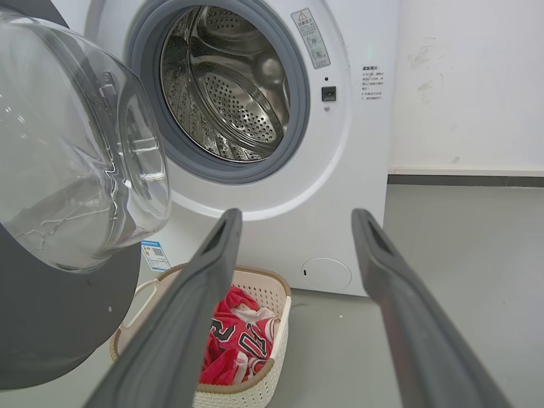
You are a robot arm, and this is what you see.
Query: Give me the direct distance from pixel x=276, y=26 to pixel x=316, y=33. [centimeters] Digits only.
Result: 6.0
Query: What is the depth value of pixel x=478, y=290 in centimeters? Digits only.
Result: 63.5
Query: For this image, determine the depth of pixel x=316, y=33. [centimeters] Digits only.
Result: 39.3
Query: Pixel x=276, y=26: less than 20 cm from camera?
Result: no
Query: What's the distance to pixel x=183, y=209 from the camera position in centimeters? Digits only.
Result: 64.0
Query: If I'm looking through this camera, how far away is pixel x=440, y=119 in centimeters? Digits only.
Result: 91.3
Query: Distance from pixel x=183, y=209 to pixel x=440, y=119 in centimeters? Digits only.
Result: 87.5
